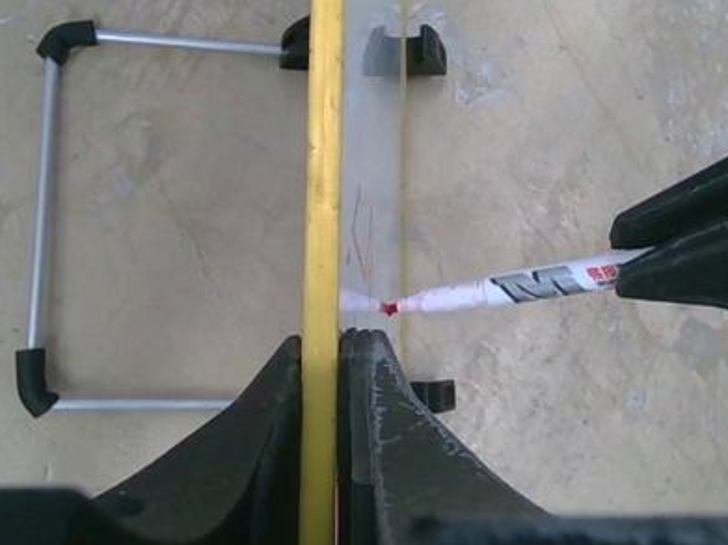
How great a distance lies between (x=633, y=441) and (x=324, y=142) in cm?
29.9

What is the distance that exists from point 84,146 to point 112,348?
8.3 centimetres

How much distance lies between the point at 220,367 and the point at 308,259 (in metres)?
0.216

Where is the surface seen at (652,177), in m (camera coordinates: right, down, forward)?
(0.143, -0.047, 0.390)

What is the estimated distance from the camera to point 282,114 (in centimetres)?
34.7

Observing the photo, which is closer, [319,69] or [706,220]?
[319,69]

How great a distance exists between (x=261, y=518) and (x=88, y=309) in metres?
0.272

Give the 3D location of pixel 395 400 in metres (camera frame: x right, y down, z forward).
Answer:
(0.004, 0.017, 0.109)

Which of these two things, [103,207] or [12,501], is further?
[103,207]

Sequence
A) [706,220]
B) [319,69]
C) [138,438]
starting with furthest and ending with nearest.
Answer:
[138,438] → [706,220] → [319,69]

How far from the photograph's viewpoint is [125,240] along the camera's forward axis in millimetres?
328

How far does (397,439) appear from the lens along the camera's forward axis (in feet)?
0.311

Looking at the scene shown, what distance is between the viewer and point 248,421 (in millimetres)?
101

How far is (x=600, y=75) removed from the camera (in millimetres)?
388

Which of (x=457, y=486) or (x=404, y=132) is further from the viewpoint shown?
(x=404, y=132)

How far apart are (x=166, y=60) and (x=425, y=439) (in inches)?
11.06

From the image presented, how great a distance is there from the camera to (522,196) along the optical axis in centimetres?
37.2

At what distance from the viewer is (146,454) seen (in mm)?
324

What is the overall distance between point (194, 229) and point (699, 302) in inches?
7.89

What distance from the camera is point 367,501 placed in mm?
78

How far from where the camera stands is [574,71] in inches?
15.14

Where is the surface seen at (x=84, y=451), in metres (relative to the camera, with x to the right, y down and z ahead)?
(-0.109, 0.069, 0.318)

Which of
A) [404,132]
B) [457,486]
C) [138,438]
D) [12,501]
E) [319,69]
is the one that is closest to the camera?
[12,501]
